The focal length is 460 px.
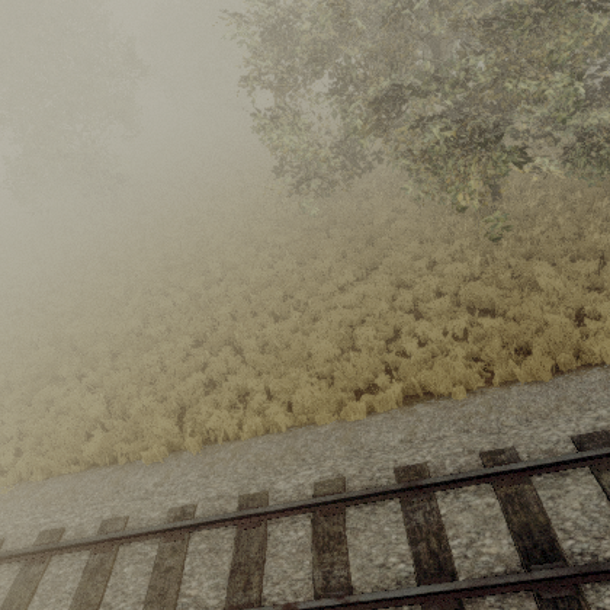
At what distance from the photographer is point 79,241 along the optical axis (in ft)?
85.3

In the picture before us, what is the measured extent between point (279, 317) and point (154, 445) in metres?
5.56

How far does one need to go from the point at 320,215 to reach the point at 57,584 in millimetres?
14824

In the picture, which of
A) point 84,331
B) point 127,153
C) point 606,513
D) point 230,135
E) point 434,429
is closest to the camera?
point 606,513

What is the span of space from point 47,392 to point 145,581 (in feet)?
26.8

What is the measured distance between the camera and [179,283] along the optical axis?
680 inches

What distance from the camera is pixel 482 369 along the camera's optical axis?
10076mm

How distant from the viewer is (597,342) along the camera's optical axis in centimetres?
920

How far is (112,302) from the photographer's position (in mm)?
18202

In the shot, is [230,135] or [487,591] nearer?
[487,591]

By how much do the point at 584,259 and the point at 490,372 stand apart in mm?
4703

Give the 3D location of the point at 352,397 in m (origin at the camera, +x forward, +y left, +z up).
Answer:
(10.25, -1.02, -2.02)

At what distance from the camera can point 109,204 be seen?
31347 millimetres

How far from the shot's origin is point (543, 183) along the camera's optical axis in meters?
15.6

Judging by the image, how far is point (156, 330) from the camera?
47.9 feet

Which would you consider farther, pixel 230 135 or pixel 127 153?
pixel 127 153

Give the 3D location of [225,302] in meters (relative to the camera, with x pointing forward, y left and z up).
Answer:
(15.26, 2.64, 0.07)

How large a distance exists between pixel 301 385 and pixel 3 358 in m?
12.4

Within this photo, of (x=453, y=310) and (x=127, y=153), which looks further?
(x=127, y=153)

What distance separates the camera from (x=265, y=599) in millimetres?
6764

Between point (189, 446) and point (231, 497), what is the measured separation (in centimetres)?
202

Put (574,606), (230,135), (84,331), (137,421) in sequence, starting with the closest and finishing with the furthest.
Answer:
(574,606), (137,421), (84,331), (230,135)

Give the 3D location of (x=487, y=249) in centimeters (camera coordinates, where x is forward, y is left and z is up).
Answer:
(1351, -522, 161)
